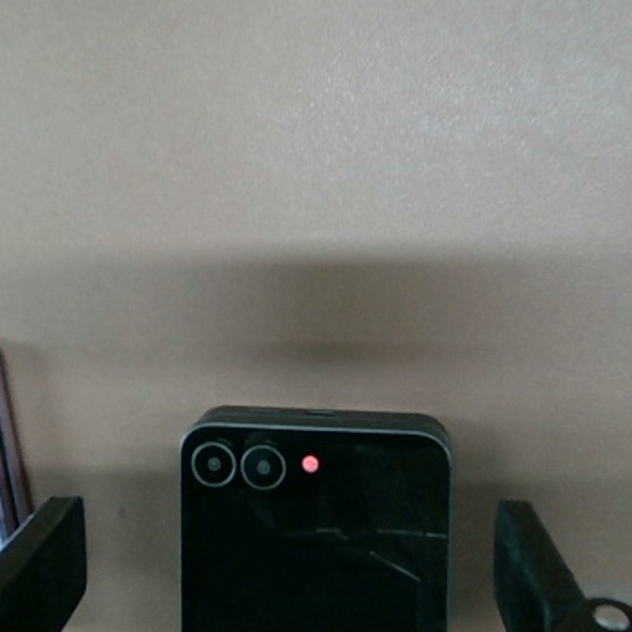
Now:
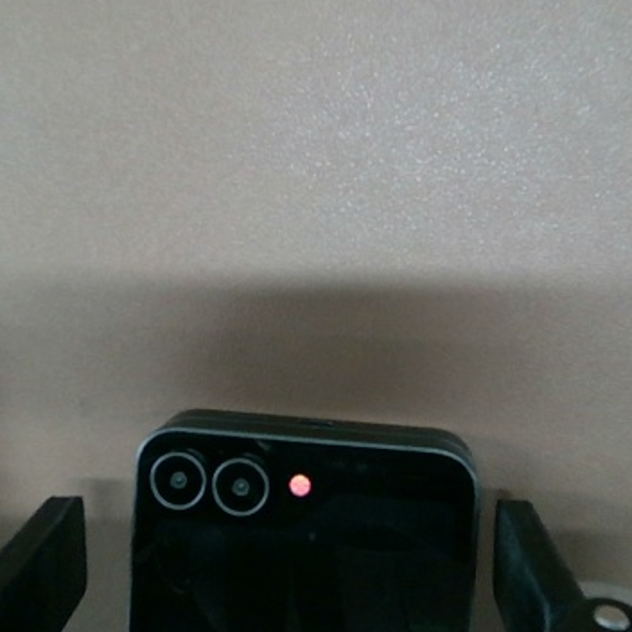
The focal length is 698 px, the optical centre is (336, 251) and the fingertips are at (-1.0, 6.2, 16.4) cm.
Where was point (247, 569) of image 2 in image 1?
[272, 531]
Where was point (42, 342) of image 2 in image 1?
[94, 355]
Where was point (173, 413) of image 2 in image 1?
[206, 408]
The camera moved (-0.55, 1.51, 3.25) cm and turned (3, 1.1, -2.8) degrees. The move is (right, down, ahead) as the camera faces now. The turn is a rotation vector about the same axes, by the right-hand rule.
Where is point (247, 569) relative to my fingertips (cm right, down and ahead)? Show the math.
Same point in image 1: (272, 531)
Lens distortion: small
Without the rotation = (272, 531) rotated by (-3, -1.1, 2.8) degrees = (242, 571)
Shift in x = 242 - 247 = -5 px, too small to triangulate
Depth ≈ 14.2 cm
Right of the camera = (x - centre x) × depth / focal length = (247 - 336) × 14.2 / 698 = -1.8 cm
Down from the camera = (y - centre y) × depth / focal length = (569 - 251) × 14.2 / 698 = 6.5 cm
From the fingertips = (right, down, depth) - fingertips = (-1.8, 6.5, 14.2) - (-1.0, 6.2, 16.4) = (-0.8, 0.3, -2.2) cm
Would the fingertips close on that exact spot? yes
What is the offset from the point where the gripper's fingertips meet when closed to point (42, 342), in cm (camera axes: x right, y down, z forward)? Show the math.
Same point in image 1: (94, 355)
Lens distortion: small
Without the rotation = (94, 355) rotated by (-3, -1.1, 2.8) degrees = (71, 381)
Shift in y = 381 - 342 = 39 px
Pixels from centre = 381 - 251 = 130 px
Depth = (focal length × move down - pixels from centre × move ahead) / shift = (698 × 1.51 - 130 × 3.25) / 39 = (1053.98 - 422.5) / 39 = 631.48 / 39 = 16.2 cm
Right of the camera = (x - centre x) × depth / focal length = (42 - 336) × 16.2 / 698 = -6.8 cm
Down from the camera = (y - centre y) × depth / focal length = (342 - 251) × 16.2 / 698 = 2.1 cm
From the fingertips = (right, down, depth) - fingertips = (-6.8, 2.1, 16.2) - (-1.0, 6.2, 16.4) = (-5.8, -4.1, -0.2) cm
Would the fingertips close on that exact spot? no
